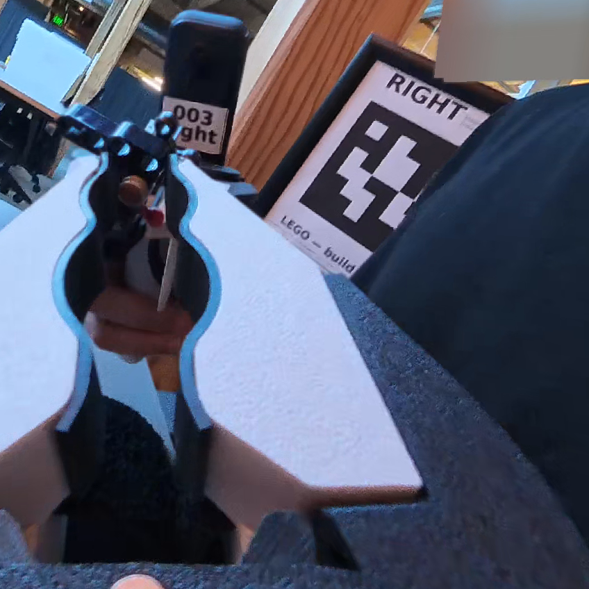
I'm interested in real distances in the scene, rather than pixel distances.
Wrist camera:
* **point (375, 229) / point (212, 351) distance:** 63.7 cm
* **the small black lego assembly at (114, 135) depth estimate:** 13.2 cm
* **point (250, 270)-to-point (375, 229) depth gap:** 60.7 cm
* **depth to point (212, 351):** 8.2 cm
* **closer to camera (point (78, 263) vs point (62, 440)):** point (62, 440)
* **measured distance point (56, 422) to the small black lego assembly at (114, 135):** 8.7 cm
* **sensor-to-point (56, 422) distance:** 6.7 cm
